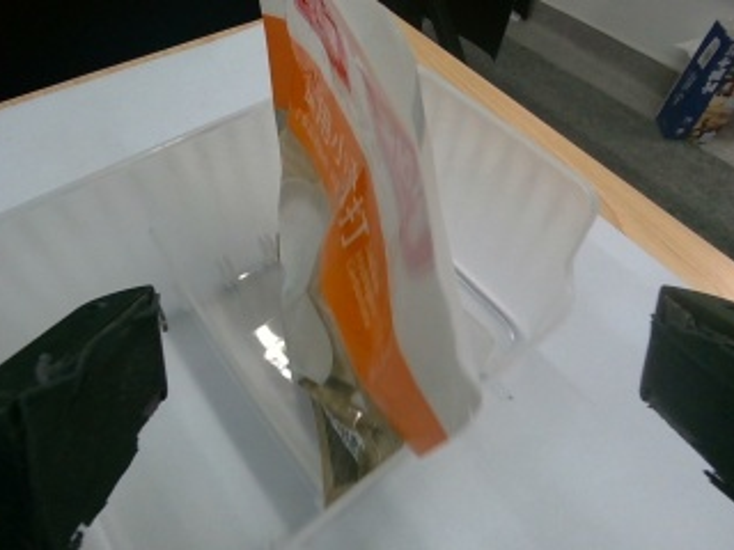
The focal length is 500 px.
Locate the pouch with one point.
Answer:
(368, 230)

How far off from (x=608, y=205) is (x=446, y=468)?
0.226 m

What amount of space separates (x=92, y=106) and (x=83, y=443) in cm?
35.7

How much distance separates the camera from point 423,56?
0.432 meters

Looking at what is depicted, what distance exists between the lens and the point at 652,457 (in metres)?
0.227

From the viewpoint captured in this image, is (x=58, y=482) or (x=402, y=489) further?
(x=402, y=489)

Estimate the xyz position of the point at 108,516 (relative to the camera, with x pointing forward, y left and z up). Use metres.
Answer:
(0.202, 0.107, -0.100)

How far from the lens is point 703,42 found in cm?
125.5

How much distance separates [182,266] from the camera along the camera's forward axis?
23.9 cm

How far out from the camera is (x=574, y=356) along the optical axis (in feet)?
0.834

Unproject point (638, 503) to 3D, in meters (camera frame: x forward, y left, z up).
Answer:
(0.216, -0.118, -0.099)

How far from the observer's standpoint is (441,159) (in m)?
0.254

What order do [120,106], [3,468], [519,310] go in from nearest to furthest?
[3,468] < [519,310] < [120,106]

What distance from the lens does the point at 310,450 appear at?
0.728 feet

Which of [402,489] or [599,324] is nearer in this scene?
[402,489]

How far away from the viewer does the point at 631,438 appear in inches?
9.11

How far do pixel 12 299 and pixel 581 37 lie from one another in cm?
179.7

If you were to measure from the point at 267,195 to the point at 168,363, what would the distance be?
0.313ft
